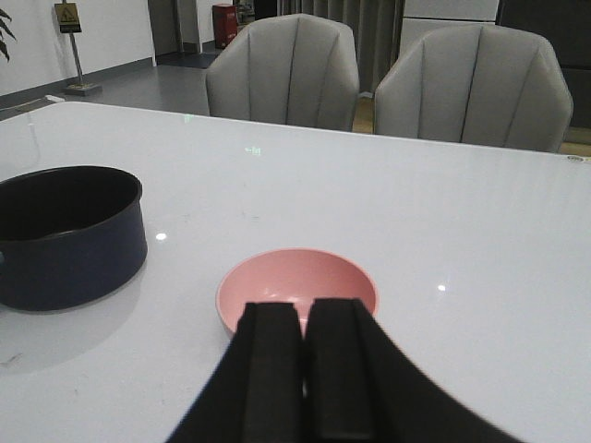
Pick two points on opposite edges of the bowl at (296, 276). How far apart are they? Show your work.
Actual size ≈ 13.5 cm
Edge pixels: (217, 291), (374, 287)
Apparent size = √((374 - 217)² + (291 - 287)²) = 157 px
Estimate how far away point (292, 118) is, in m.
1.44
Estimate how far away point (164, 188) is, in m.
0.69
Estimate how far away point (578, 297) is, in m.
0.47
